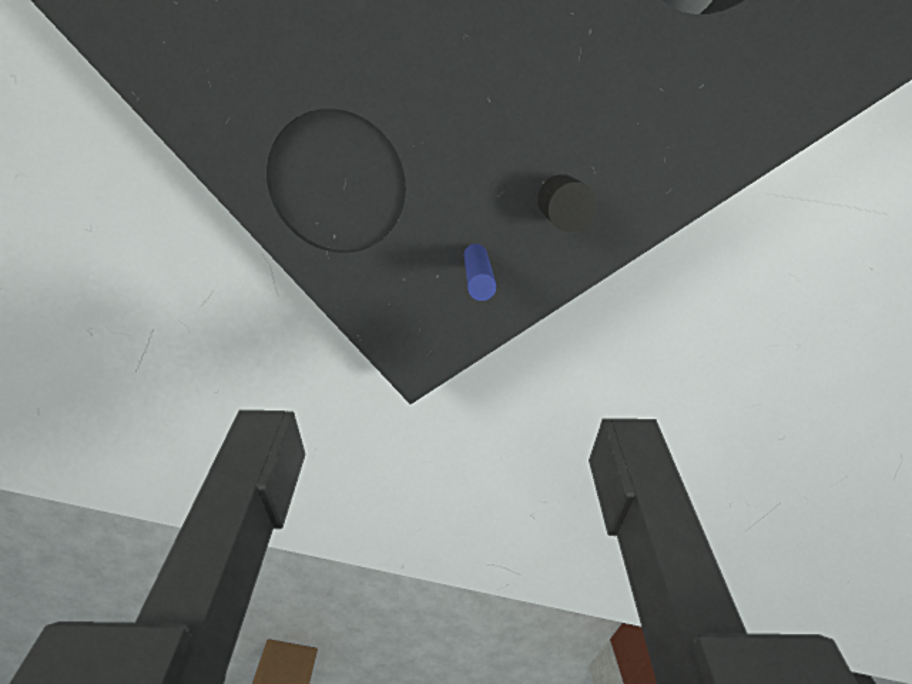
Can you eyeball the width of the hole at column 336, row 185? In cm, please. 5 centimetres
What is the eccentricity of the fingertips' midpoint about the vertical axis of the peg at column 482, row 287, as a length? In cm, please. 3 centimetres
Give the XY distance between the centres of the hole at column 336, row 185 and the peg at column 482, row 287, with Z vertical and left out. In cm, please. 5 centimetres
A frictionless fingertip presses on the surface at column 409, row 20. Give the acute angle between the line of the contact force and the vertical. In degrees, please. 0°
